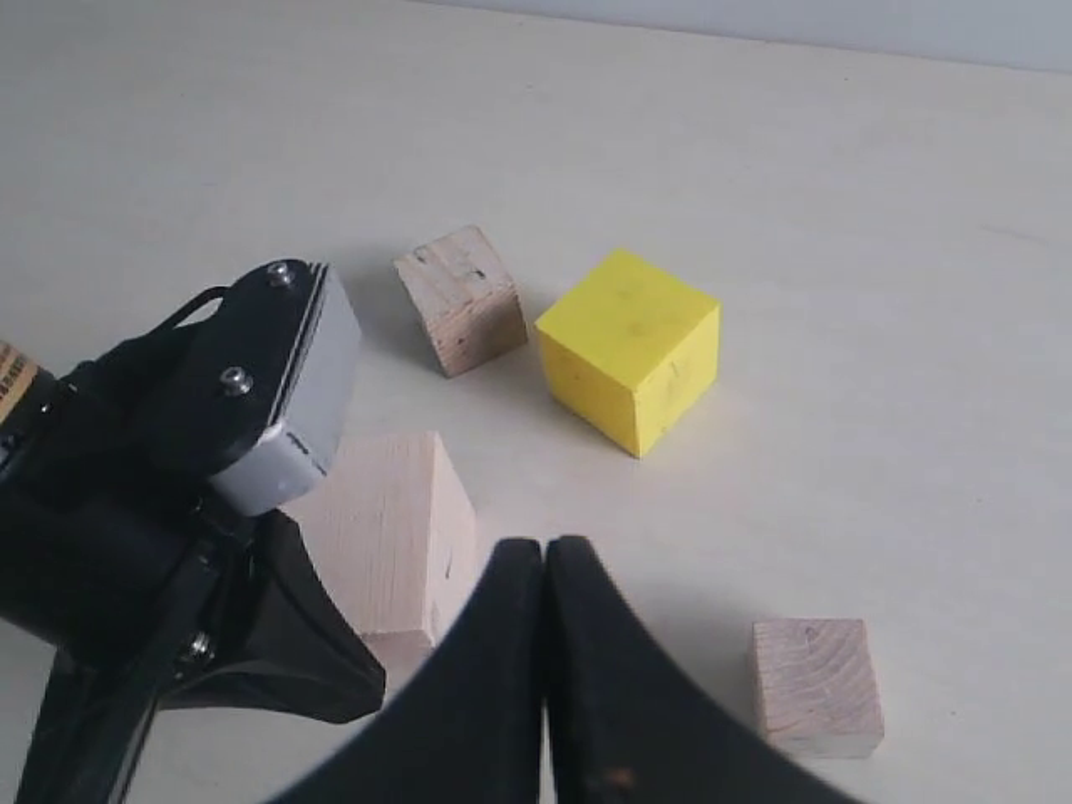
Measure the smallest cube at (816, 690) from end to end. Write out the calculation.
Real span ≈ 4.9 cm
Edges: (810, 620), (823, 756)
Span in the image = √((823 - 810)² + (756 - 620)²) = 137 px
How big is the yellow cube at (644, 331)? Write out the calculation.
Real span ≈ 8.2 cm
Edges: (571, 407), (688, 287)
Span in the image = √((688 - 571)² + (407 - 287)²) = 168 px
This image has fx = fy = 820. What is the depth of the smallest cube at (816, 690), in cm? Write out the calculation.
Distance = focal length · real span / span in the image = 820 · 4.9 / 137 = 29.3 cm
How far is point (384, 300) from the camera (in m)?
0.482
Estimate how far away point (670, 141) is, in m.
0.523
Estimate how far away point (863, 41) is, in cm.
54.0
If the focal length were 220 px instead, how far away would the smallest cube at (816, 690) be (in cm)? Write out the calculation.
Distance = focal length · real span / span in the image = 220 · 4.9 / 137 = 7.9 cm
